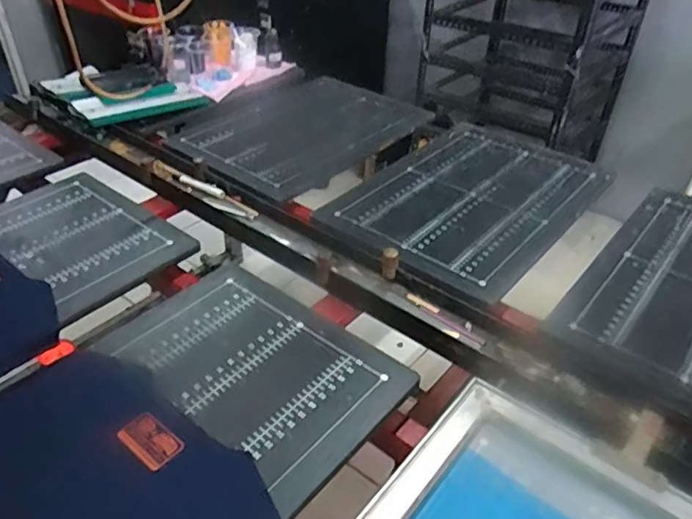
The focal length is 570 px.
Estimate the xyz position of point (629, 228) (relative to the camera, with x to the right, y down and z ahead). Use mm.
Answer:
(530, -57, 1084)

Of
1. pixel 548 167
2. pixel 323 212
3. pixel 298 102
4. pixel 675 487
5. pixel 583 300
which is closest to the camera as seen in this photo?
pixel 675 487

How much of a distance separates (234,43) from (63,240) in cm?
86.8

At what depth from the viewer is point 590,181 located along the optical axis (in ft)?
3.973

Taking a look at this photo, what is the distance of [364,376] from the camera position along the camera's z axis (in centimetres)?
79.5

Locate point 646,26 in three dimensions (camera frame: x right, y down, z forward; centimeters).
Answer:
(115.2, -89.5, 221.8)

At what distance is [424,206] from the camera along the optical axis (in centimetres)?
113.6

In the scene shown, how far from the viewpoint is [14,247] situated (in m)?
0.973

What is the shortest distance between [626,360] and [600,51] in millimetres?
1438

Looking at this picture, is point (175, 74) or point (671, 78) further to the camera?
point (671, 78)

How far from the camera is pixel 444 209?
3.714 feet

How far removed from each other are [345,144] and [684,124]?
5.246 ft

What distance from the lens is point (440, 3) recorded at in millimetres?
1957

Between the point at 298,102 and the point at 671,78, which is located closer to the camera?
the point at 298,102

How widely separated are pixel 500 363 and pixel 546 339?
0.293 ft

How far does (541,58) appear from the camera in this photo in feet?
7.652

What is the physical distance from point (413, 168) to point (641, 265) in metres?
0.483

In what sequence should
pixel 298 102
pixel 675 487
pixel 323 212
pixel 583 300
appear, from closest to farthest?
pixel 675 487 < pixel 583 300 < pixel 323 212 < pixel 298 102

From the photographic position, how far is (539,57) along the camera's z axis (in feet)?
7.663

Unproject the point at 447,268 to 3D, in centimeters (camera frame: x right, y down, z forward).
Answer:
(17.4, 1.6, 98.3)

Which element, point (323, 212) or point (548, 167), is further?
point (548, 167)

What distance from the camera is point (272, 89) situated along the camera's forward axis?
1.642 metres

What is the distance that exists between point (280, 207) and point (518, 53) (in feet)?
5.439
